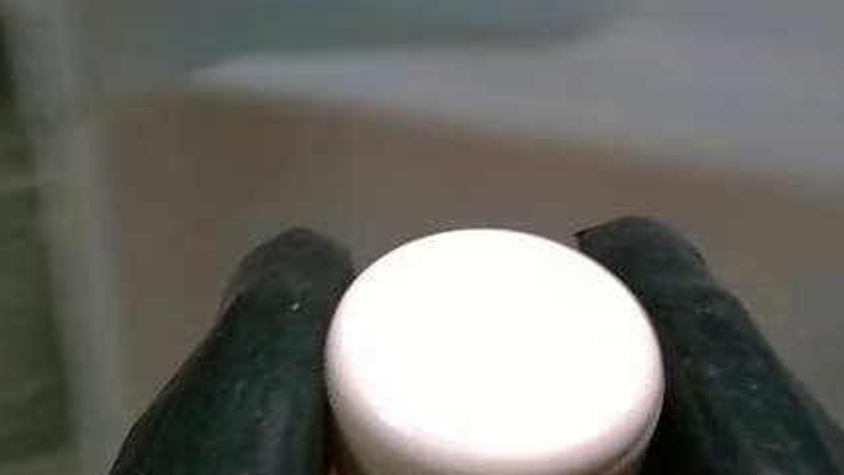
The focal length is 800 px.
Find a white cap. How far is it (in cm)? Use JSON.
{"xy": [497, 366], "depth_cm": 6.3}
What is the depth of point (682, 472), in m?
0.063
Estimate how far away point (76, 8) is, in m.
0.295
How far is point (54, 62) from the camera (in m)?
0.304
